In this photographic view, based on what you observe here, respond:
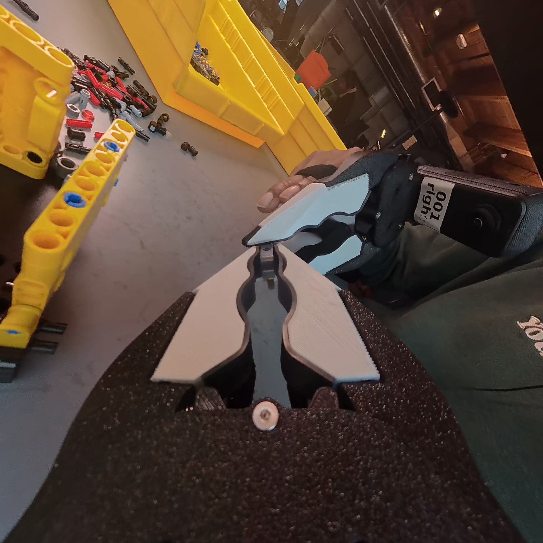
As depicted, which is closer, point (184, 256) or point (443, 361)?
point (184, 256)

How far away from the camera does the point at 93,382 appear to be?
105mm

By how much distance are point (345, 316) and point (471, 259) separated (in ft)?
1.070

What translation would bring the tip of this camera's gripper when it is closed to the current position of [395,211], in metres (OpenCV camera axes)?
(0.107, -0.037, 0.044)

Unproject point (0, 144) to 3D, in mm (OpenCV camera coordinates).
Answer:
(-114, -54, 96)

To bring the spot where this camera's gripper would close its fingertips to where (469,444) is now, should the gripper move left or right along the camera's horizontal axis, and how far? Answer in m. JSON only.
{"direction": "right", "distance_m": 0.147}

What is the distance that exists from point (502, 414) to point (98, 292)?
0.287m

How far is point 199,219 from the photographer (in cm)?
21.2

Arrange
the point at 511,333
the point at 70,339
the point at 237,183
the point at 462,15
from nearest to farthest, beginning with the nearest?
the point at 70,339
the point at 511,333
the point at 237,183
the point at 462,15

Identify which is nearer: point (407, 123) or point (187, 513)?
point (187, 513)

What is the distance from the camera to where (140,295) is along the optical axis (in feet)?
0.460

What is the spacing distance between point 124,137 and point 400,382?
5.18 inches

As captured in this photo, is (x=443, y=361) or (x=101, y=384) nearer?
(x=101, y=384)

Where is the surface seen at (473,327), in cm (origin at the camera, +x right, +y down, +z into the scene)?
(19.8, 5.4, 22.3)

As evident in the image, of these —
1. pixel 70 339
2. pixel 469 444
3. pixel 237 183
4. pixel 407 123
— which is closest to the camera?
pixel 70 339

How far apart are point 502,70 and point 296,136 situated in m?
4.207

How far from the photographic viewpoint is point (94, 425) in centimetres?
5.4

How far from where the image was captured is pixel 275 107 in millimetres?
394

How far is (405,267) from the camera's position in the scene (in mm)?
372

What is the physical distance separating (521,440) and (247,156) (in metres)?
0.423

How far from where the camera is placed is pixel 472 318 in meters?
0.231

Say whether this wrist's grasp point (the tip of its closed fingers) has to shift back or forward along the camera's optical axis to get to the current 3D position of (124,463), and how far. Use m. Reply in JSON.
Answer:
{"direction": "back", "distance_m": 0.108}

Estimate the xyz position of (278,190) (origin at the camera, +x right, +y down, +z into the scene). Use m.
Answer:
(0.005, -0.063, 0.177)

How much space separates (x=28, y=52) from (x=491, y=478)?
31.8cm

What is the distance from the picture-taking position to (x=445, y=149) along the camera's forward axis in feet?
16.246

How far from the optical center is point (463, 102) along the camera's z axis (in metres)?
4.601

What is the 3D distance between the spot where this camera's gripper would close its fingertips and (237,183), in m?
0.182
